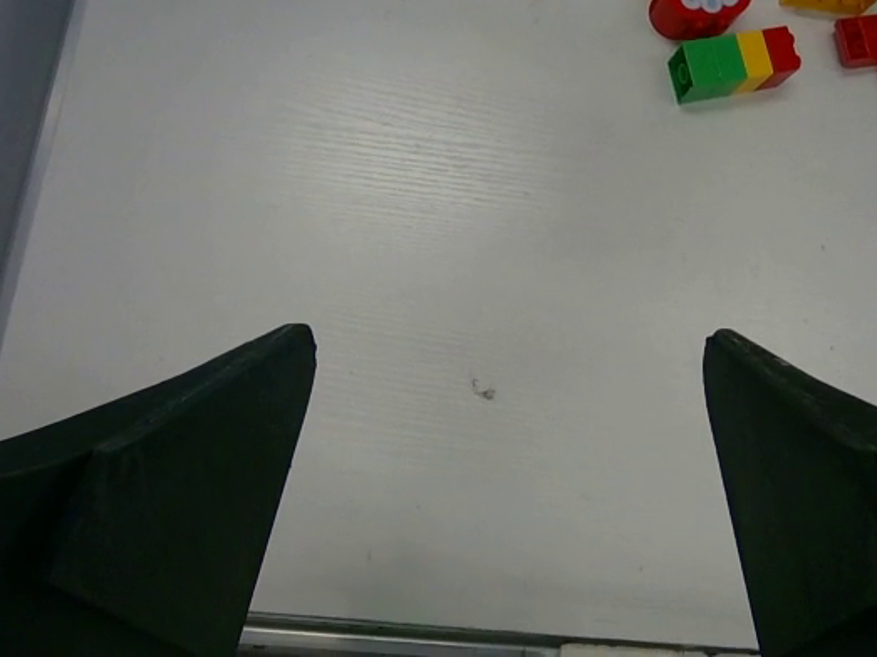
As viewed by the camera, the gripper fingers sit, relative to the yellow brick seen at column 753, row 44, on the left.
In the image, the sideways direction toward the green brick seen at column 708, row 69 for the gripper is right.
